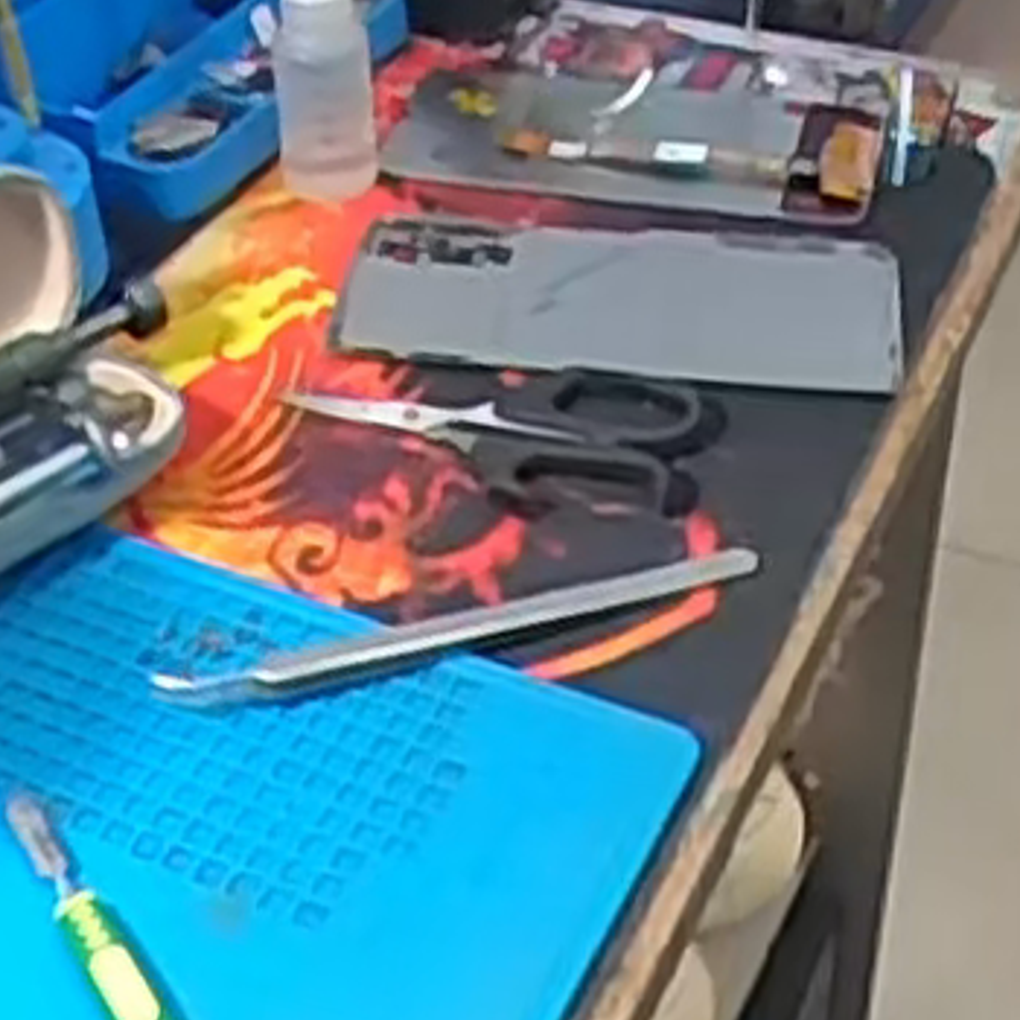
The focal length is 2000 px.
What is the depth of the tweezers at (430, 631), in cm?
47.7
